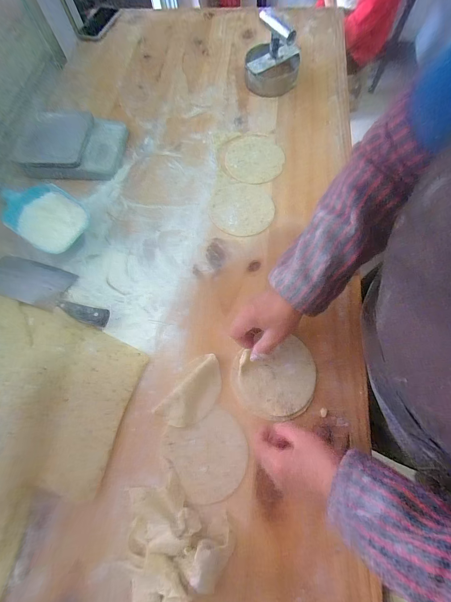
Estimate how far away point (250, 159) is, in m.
0.573
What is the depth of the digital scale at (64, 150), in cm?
57.8
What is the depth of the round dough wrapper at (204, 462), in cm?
38.8
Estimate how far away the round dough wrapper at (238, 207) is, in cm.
53.4
